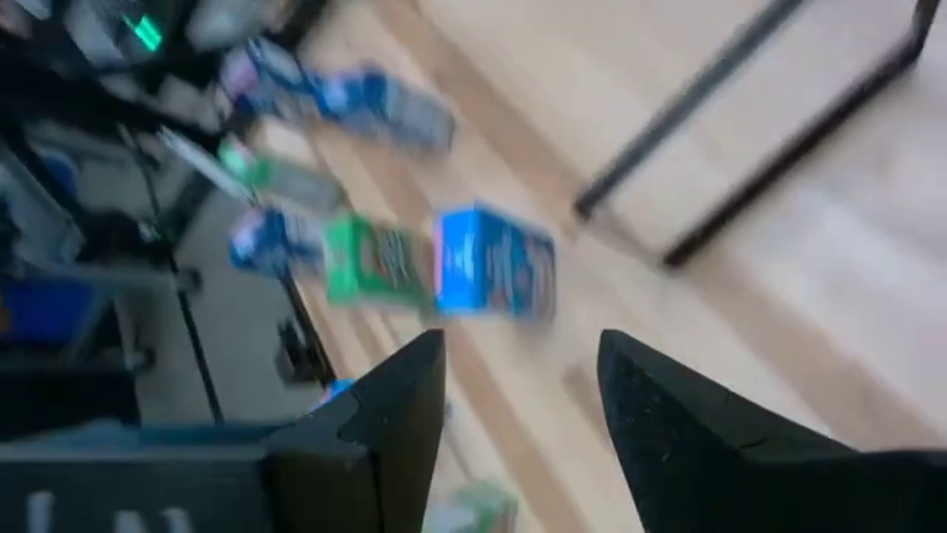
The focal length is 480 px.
The real-world width of the blue box near (494, 253) is close to 0.072 m.
In this image, the depth of the blue box near (494, 253) is roughly 0.346 m.
Measured from the camera, the green cereal box near (379, 256) is 0.433 m away.
